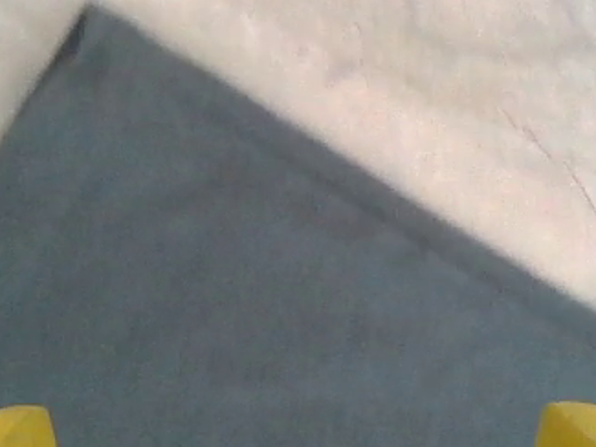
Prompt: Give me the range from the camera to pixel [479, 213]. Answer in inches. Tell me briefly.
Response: It's 8.2 inches away.

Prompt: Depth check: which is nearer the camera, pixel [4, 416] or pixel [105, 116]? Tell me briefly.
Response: Looks like pixel [4, 416].

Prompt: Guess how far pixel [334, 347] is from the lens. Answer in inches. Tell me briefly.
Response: I'd estimate 8.0 inches.

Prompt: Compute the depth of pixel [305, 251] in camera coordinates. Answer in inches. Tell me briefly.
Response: Its depth is about 7.7 inches.

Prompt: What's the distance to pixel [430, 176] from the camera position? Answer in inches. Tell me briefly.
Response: 8.0 inches or so.

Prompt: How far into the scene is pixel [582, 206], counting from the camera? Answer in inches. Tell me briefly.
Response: Roughly 8.6 inches from the viewpoint.

